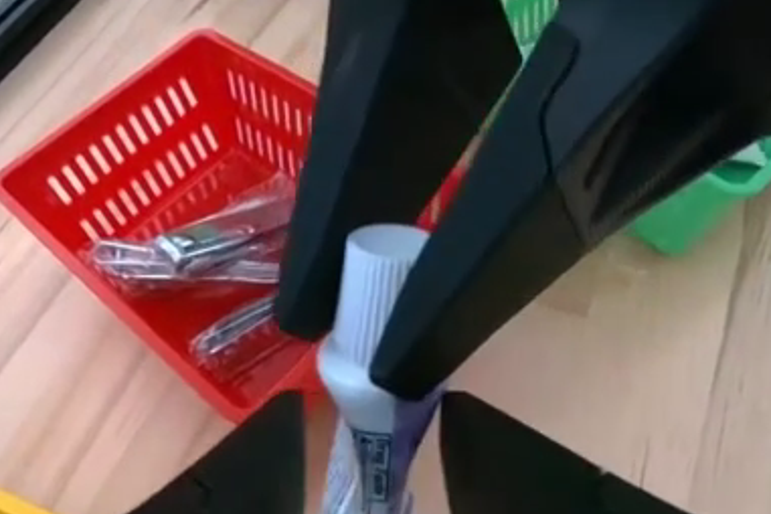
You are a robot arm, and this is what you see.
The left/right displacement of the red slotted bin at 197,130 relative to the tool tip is 65 millimetres left.
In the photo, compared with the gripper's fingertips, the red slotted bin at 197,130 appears higher.
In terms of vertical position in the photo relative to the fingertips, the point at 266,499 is further down.
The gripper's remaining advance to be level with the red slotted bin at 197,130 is 209 millimetres.
